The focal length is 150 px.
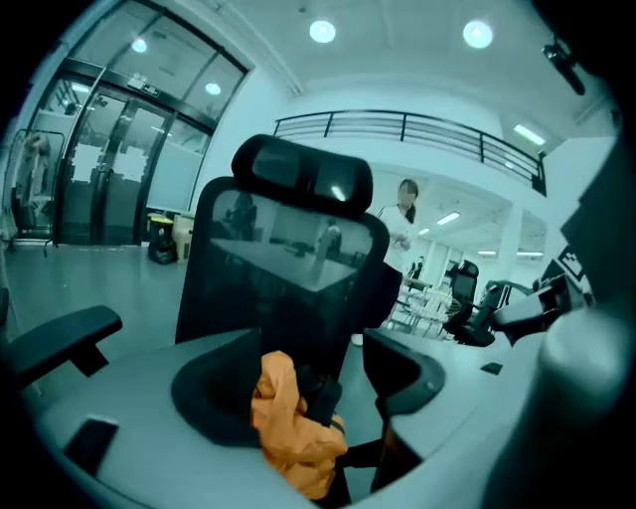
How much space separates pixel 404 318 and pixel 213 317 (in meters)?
2.899

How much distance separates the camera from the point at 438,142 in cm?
184.0

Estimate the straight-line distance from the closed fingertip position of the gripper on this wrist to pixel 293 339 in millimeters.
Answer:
260

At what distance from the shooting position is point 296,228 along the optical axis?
35.4cm

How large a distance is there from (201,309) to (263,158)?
0.392 metres

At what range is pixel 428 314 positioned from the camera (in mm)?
1296

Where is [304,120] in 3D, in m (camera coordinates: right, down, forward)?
(-0.285, -3.130, 2.839)

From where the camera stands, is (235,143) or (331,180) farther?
(235,143)

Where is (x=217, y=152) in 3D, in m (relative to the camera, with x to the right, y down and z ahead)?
(-2.002, -2.042, 2.354)

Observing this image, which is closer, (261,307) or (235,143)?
(261,307)

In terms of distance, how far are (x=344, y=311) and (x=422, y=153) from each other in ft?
9.234

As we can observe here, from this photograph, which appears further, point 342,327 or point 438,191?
point 438,191

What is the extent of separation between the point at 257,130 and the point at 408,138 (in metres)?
3.299

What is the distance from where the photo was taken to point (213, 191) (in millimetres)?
331

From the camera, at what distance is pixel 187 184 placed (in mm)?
2287

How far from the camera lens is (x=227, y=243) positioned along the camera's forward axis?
32.3 centimetres

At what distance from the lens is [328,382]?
0.305 metres

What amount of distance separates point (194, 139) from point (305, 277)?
12.197ft

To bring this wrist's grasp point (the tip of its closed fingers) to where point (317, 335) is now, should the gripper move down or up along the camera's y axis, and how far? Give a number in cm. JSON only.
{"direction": "down", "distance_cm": 13.6}

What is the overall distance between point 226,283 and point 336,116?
3.793 m

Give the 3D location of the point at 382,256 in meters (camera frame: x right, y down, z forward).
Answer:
(0.167, 0.008, 0.367)

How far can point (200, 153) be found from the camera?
2.257 metres

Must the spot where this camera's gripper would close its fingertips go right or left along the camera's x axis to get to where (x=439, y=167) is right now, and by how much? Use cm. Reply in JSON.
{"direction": "right", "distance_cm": 190.0}

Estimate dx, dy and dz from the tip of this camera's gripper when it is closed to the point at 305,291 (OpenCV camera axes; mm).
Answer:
(-33, 33, 224)

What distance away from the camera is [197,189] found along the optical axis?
94.74 inches
